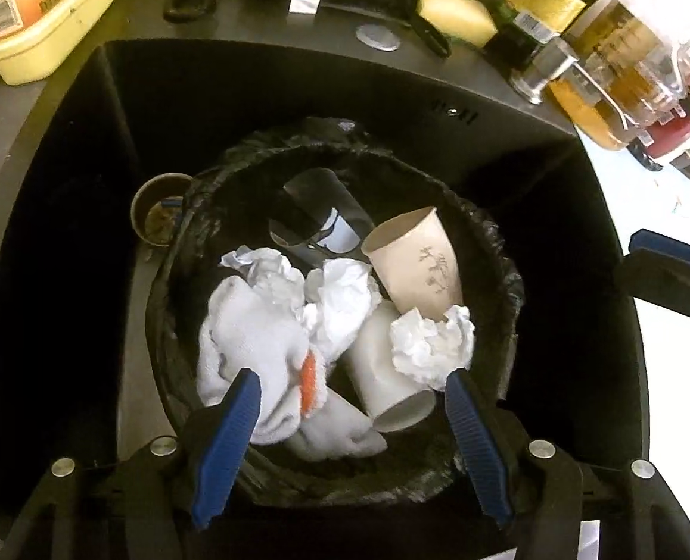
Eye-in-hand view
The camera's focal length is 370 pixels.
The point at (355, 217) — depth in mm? 272 millimeters
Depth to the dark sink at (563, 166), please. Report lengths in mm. 288 millimeters
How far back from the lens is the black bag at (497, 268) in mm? 257 millimeters
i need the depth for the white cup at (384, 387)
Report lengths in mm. 252 millimeters
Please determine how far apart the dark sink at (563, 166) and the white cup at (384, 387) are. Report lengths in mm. 255 millimeters
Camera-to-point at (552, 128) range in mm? 263 millimeters
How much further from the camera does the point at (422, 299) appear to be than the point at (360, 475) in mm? 92 millimeters
